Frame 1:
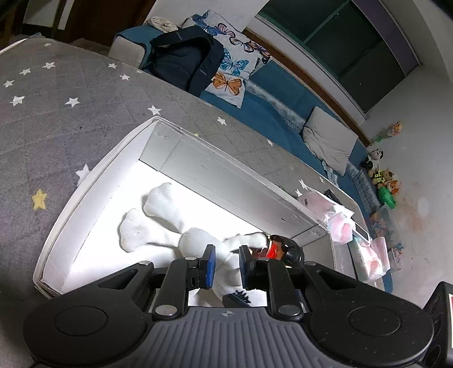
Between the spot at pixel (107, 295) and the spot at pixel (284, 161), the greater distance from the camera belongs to the spot at pixel (284, 161).
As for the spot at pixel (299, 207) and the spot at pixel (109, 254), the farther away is the spot at pixel (299, 207).
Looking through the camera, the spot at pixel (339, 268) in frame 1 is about 390 mm away.
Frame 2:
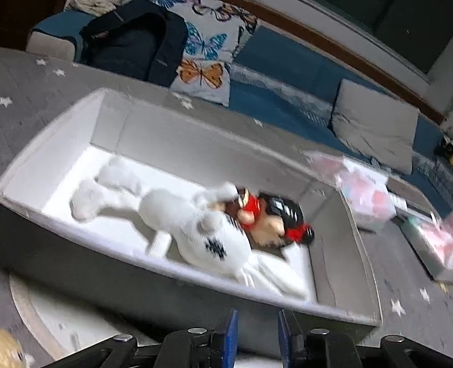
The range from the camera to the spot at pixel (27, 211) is 179 mm.
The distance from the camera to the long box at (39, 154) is 233 mm.
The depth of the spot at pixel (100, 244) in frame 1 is 168 mm.
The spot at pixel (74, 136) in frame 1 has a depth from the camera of 206 mm.
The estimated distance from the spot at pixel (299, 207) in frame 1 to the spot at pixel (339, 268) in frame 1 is 233 mm.
